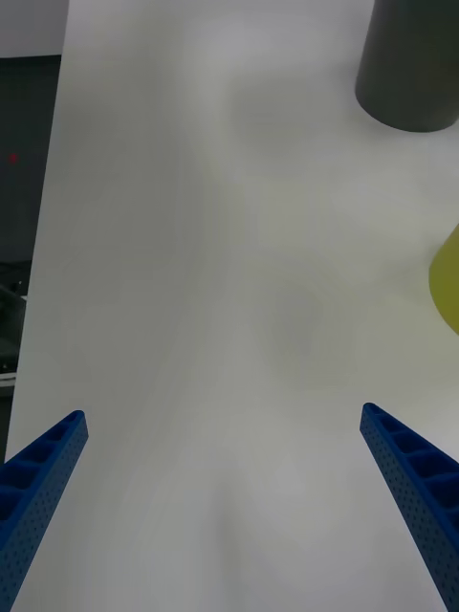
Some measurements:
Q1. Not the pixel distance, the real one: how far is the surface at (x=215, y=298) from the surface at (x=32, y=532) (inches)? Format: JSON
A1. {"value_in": 11.4}

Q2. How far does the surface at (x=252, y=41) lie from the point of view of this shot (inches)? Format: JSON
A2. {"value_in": 23.3}

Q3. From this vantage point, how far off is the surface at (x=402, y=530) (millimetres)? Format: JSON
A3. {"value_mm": 306}

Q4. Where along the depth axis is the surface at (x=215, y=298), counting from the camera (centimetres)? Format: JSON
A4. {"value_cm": 38.2}

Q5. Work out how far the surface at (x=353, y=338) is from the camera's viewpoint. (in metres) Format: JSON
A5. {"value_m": 0.374}

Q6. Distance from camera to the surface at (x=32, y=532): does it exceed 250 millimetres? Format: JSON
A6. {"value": false}

